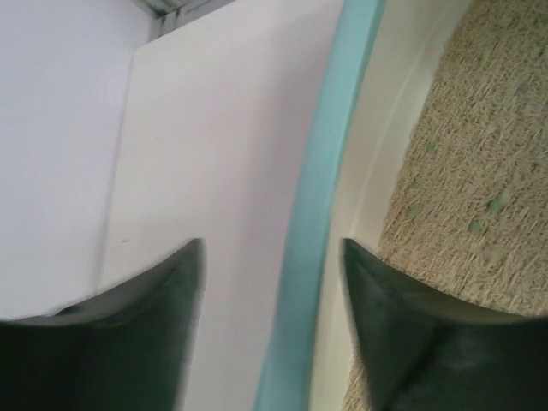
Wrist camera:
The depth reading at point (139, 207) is 0.39 metres.
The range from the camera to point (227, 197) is 0.33 metres.
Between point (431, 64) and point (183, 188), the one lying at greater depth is point (183, 188).
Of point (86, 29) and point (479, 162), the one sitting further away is point (86, 29).
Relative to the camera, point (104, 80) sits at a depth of 0.44 metres.
